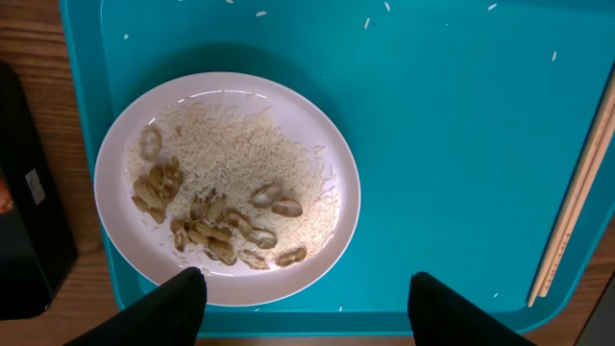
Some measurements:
Give the horizontal offset in the image from the fingertips to the teal tray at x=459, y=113.
Lining my fingers up with the teal tray takes a sideways move of 11.4 cm right.
How far should you strafe to line up with the white plate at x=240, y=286?
The horizontal offset in the image from the tool tip to the white plate is 5.7 cm left.
So how far away from us is the white plate in this picture?
The white plate sits 26.6 cm from the camera.
To aim the TCP right at the teal tray, is that up or down in the image?
Seen from the hand camera, aiming at the teal tray calls for a shift up.
What's the remaining forward stroke to the teal tray?
The axial distance from the jaws to the teal tray is 16.0 cm.
